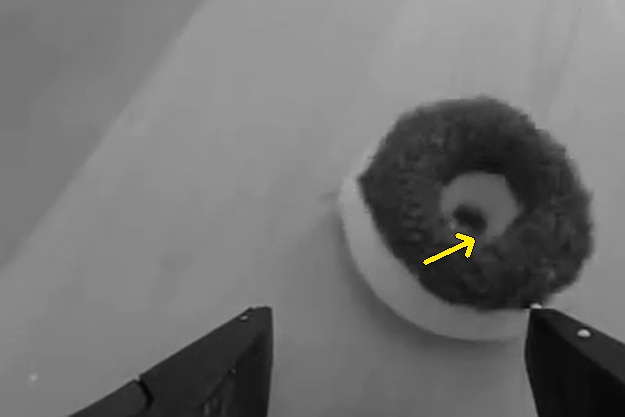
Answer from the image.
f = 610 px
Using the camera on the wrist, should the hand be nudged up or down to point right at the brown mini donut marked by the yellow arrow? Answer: Up
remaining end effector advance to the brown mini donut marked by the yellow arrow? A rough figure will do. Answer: 1 centimeter
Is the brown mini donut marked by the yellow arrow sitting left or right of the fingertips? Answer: Right
